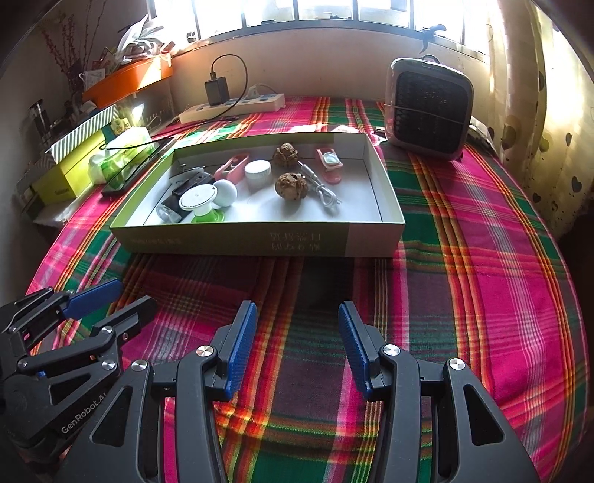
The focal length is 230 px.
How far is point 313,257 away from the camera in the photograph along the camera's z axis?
0.167m

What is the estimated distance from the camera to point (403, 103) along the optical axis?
0.218 meters

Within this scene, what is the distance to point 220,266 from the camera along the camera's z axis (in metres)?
0.168

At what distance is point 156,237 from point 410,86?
1.031 feet

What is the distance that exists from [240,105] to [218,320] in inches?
17.53

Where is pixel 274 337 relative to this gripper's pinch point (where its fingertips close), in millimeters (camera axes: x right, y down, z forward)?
(-14, 17, 2)

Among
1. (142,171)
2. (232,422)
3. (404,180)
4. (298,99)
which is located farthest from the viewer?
(298,99)

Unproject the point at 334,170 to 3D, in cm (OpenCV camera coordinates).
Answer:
(3.8, -7.6, 21.2)

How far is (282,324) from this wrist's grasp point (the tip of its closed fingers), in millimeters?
15

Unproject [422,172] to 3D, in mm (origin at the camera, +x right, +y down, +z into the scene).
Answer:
(152, -92, 233)

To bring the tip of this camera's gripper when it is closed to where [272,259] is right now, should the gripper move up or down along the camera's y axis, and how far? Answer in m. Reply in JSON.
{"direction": "up", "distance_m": 0.029}

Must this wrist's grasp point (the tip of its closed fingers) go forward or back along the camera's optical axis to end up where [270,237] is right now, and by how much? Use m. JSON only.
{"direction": "forward", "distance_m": 0.022}

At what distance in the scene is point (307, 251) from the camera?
0.160 meters

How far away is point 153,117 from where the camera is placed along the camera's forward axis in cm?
46.5

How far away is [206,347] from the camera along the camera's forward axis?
0.257 ft

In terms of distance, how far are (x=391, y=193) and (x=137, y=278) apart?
0.221 m

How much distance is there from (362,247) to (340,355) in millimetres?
73

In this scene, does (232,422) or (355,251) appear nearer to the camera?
(232,422)

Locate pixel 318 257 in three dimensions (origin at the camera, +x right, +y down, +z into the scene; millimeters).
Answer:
(17, 6, 167)

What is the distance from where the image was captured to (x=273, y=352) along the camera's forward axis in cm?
12.5

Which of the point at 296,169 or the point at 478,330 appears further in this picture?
the point at 296,169

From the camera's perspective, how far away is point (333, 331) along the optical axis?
5.17 inches

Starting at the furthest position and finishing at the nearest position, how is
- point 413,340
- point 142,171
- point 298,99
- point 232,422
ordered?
point 298,99, point 142,171, point 413,340, point 232,422

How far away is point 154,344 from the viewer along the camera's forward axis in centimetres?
12.8

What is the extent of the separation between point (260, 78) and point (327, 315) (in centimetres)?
59.6

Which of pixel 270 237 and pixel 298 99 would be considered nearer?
pixel 270 237

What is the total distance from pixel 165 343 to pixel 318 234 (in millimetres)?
129
